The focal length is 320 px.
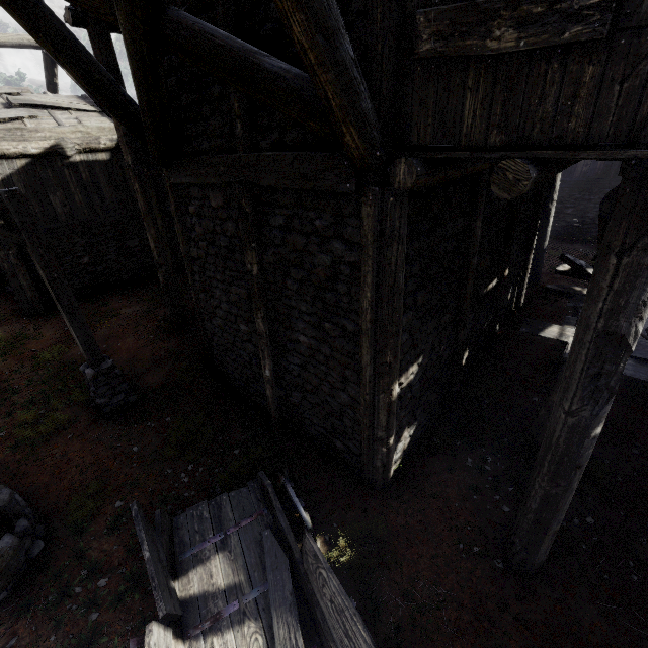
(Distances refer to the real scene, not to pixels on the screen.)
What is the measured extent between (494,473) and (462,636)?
8.39 ft

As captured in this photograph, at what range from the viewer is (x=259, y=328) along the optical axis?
240 inches

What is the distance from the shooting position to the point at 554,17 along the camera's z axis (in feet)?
7.44

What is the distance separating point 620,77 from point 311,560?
518 cm

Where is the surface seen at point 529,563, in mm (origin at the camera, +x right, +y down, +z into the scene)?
(2754, 3216, 4352)

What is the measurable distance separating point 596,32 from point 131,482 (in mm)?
8232

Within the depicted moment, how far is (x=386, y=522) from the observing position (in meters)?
5.33

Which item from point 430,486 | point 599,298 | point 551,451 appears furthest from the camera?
point 430,486

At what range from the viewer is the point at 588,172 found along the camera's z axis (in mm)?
14148

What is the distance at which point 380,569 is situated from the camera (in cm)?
477

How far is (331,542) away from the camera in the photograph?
16.8 ft

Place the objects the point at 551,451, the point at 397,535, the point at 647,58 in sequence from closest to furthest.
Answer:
the point at 647,58, the point at 551,451, the point at 397,535

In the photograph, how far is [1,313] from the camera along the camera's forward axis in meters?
11.0

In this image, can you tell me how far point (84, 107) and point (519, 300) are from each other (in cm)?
1652

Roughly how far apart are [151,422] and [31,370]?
4.27 meters

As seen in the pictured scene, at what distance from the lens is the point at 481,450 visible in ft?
20.7

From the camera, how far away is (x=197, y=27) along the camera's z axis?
10.8ft

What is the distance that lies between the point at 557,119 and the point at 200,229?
226 inches

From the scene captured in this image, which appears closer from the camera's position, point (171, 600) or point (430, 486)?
point (171, 600)

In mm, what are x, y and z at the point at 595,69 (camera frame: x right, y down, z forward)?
(1932, -1810, 2303)

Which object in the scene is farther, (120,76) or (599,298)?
(120,76)

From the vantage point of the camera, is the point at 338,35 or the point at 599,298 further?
the point at 599,298

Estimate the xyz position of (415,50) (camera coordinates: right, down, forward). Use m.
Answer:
(0.81, -2.42, 2.87)
